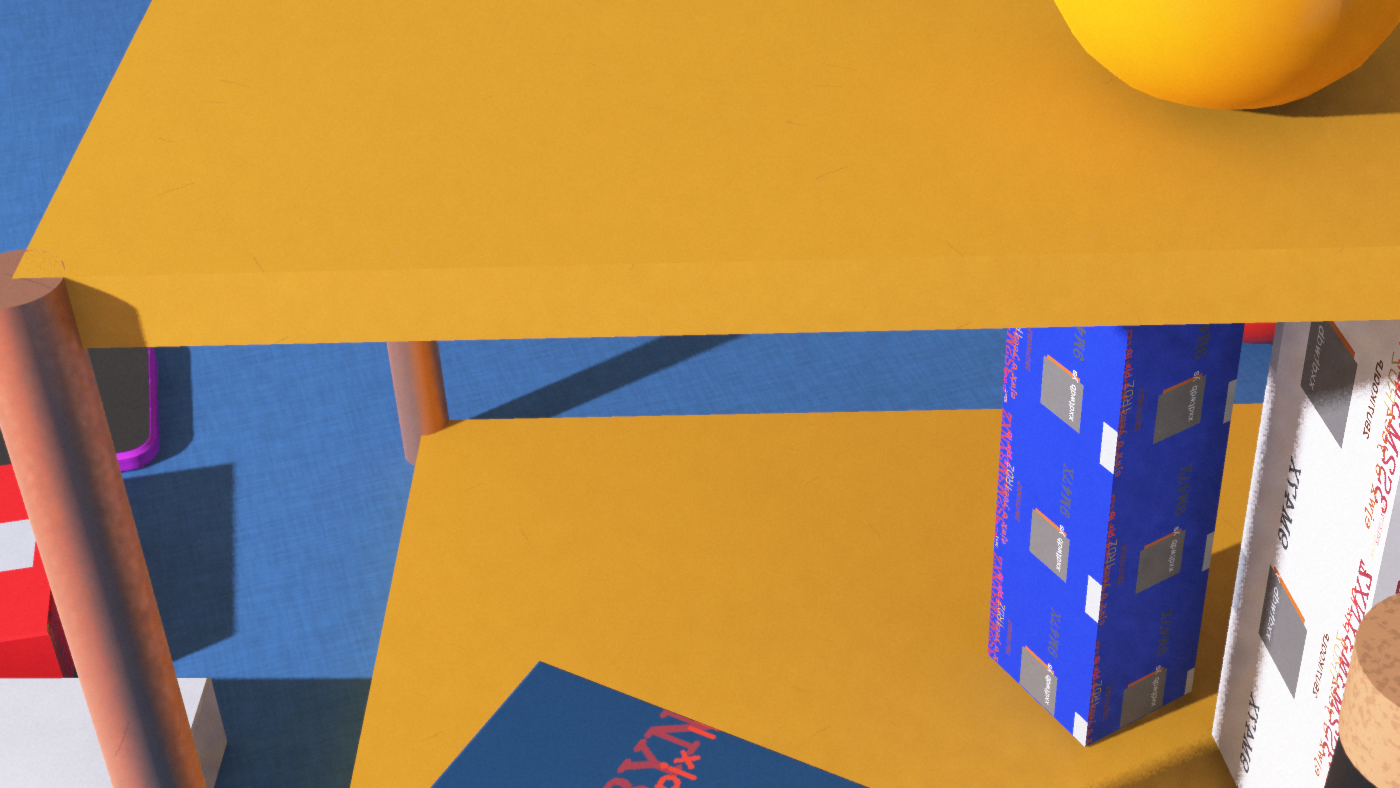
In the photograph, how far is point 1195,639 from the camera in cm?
57.9

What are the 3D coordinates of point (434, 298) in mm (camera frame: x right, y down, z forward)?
(-43, -15, 332)

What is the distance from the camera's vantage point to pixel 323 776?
1.970 ft

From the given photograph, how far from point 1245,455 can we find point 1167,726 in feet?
0.419

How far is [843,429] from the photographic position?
697 millimetres

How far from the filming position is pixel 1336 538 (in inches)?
18.67

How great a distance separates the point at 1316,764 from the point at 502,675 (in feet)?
0.768

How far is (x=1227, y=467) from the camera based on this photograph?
67.3 cm

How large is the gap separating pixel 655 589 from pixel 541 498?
0.059 meters

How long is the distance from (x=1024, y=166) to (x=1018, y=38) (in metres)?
0.045

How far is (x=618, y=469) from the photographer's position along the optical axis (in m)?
0.685

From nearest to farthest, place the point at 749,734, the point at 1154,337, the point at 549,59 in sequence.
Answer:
the point at 549,59
the point at 1154,337
the point at 749,734

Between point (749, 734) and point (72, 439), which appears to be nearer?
point (72, 439)

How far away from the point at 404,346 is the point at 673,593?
126mm

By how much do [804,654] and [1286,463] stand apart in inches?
6.67

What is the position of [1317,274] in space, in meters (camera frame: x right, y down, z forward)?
(0.097, -0.019, 0.326)

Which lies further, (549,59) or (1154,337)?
(1154,337)

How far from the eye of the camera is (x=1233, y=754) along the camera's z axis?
56.4 centimetres

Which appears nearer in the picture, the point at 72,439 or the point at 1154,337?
the point at 72,439

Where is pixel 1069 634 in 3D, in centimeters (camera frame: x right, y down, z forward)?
(10.1, 6.5, 56.4)

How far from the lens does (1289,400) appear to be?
492mm

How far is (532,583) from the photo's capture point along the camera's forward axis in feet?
2.106

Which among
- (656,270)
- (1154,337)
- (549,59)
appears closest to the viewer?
(656,270)
